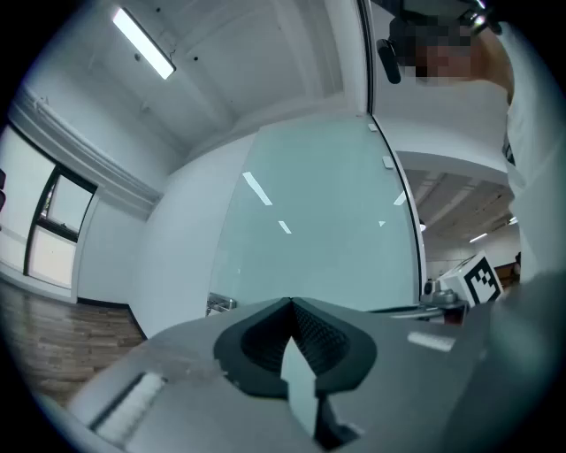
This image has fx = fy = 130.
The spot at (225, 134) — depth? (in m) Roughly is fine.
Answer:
About 1.73 metres.
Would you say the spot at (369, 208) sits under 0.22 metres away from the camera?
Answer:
No.
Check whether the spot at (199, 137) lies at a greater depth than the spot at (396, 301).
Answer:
Yes.
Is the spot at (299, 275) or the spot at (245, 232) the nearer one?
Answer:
The spot at (299, 275).
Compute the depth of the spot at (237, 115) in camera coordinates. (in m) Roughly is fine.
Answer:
About 1.70 metres.
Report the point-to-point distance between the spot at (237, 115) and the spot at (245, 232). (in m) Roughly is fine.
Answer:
About 2.19 metres.
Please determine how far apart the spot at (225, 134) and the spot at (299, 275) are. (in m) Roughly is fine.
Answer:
About 2.27 metres.
